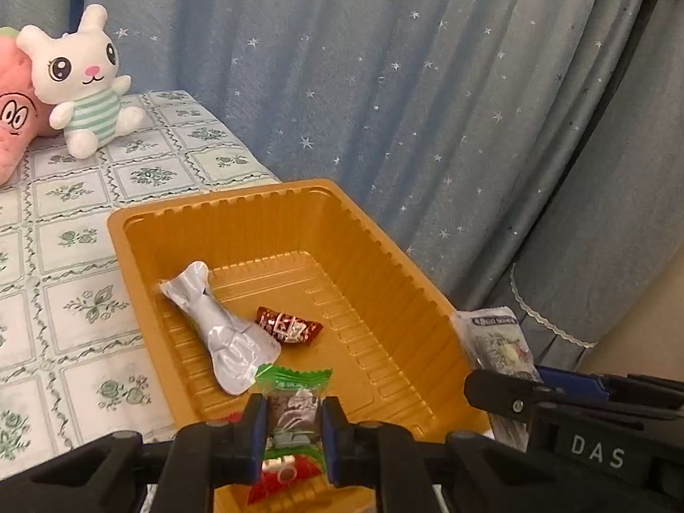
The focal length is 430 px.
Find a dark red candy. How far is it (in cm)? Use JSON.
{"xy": [288, 327], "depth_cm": 32.6}
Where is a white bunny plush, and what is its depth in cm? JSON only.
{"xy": [86, 84], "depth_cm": 40.9}
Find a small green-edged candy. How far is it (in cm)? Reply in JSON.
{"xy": [294, 398], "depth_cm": 14.5}
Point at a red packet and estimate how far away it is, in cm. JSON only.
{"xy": [280, 481], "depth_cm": 23.4}
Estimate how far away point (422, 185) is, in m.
1.08
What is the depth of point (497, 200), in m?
1.03
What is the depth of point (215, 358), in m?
0.30
